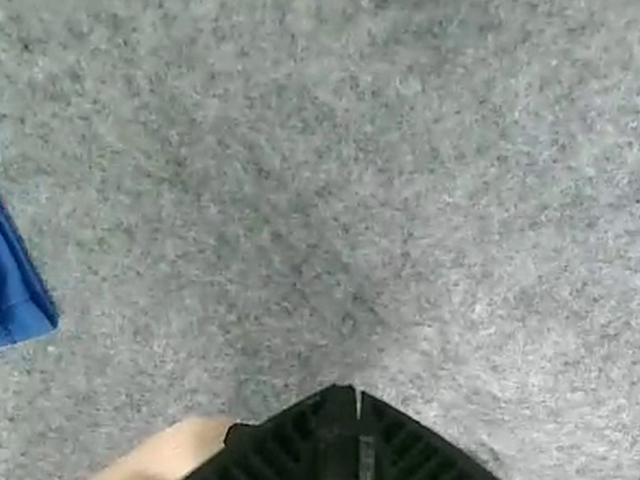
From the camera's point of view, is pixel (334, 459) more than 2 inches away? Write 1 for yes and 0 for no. 1
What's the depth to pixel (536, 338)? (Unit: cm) About 19.5 centimeters from the camera.
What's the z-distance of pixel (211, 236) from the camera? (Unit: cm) 20.6 centimeters, roughly.
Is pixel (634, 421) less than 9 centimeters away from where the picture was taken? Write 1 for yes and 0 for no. 0
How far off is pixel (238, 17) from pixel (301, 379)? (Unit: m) Just about 0.102 meters.
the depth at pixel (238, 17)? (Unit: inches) About 7.1 inches from the camera.
